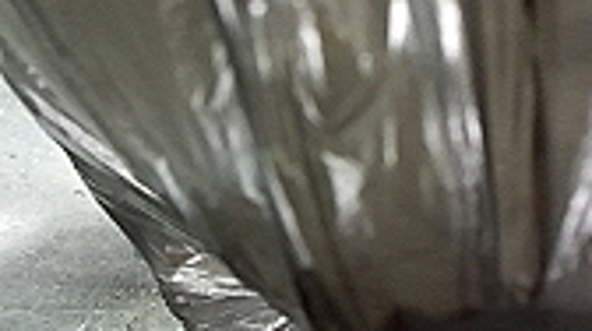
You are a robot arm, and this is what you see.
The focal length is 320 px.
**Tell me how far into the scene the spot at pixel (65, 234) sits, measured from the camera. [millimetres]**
250 millimetres.

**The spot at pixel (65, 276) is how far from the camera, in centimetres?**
25.9 centimetres.

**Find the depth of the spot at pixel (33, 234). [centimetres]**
24.1 centimetres.

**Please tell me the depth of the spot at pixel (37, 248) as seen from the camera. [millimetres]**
244 millimetres.

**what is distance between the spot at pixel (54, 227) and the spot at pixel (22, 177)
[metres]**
0.043 metres.

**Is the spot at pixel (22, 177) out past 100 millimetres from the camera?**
Yes.

